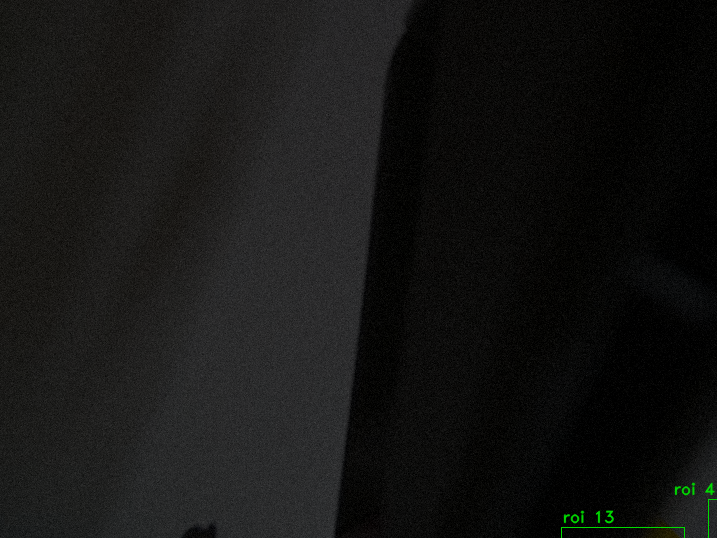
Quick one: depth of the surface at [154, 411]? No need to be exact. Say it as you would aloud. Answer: One hundred eighty-seven millimetres.
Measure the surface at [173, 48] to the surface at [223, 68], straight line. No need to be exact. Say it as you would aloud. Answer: Twenty-one millimetres.
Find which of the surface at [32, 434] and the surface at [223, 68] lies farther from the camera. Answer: The surface at [223, 68].
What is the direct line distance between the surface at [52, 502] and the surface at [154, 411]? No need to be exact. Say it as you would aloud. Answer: Forty-five millimetres.
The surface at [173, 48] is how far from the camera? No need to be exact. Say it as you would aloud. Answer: One hundred ninety-nine millimetres.
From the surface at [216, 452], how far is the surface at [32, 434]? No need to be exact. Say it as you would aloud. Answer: Sixty-five millimetres.
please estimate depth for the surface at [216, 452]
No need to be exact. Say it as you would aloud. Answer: One hundred ninety-two millimetres.
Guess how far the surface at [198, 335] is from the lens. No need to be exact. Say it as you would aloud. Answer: One hundred ninety-three millimetres.
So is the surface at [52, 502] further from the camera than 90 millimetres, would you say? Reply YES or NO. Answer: YES.
